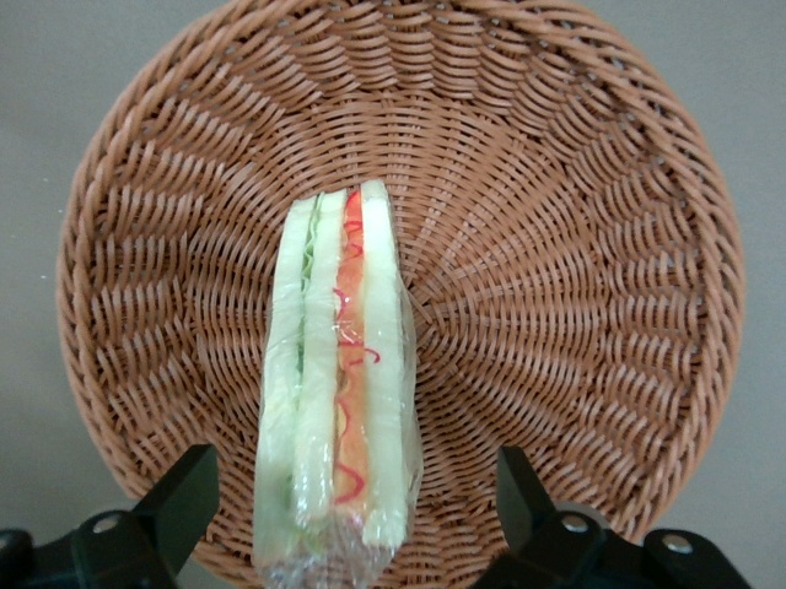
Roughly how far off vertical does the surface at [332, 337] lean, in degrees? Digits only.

50

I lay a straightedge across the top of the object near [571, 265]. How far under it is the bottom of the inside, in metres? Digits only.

0.049

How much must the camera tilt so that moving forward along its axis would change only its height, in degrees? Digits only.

10

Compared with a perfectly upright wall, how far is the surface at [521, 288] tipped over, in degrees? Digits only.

87

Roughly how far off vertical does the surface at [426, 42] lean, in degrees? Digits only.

33

